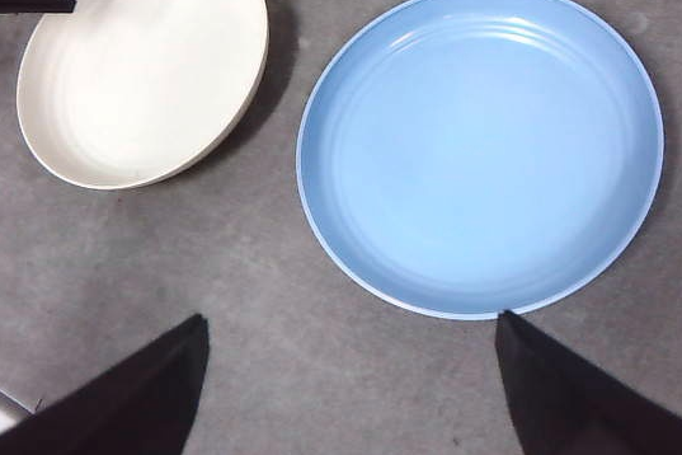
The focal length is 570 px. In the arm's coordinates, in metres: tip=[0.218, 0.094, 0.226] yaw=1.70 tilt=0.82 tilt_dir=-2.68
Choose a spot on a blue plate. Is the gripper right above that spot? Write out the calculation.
Blue plate: pixel (481, 144)
Going straight down, the gripper lands at: (475, 391)
Offset right in the picture ≈ 0.015 m
Offset up in the picture ≈ 0.137 m
Picture right, in the arm's axes = (cos(yaw), sin(yaw)) = (cos(1.70), sin(1.70)) = (-0.129, 0.992)
Picture up, in the arm's axes = (-sin(yaw), cos(yaw)) = (-0.992, -0.129)
Move = offset right × picture right + offset up × picture up = 0.015 × (-0.129, 0.992) + 0.137 × (-0.992, -0.129) = (-0.138, -0.003) m
Goal = tip + move = (0.218, 0.094) + (-0.138, -0.003) = (0.080, 0.091) m
Distance to move = √((-0.138)² + (-0.003)²) = 0.138 m
Lined up (within 0.02 m)? 0.138 ≥ 0.02, so no
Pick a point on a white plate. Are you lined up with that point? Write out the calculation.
White plate: pixel (133, 84)
Going straight down, the gripper lands at: (475, 391)
Offset right in the picture ≈ -0.229 m
Offset up in the picture ≈ 0.213 m
Picture right, in the arm's axes = (cos(yaw), sin(yaw)) = (cos(1.70), sin(1.70)) = (-0.129, 0.992)
Picture up, in the arm's axes = (-sin(yaw), cos(yaw)) = (-0.992, -0.129)
Move = offset right × picture right + offset up × picture up = -0.229 × (-0.129, 0.992) + 0.213 × (-0.992, -0.129) = (-0.182, -0.255) m
Goal = tip + move = (0.218, 0.094) + (-0.182, -0.255) = (0.036, -0.161) m
Distance to move = √((-0.182)² + (-0.255)²) = 0.313 m
Lined up (within 0.02 m)? 0.313 ≥ 0.02, so no
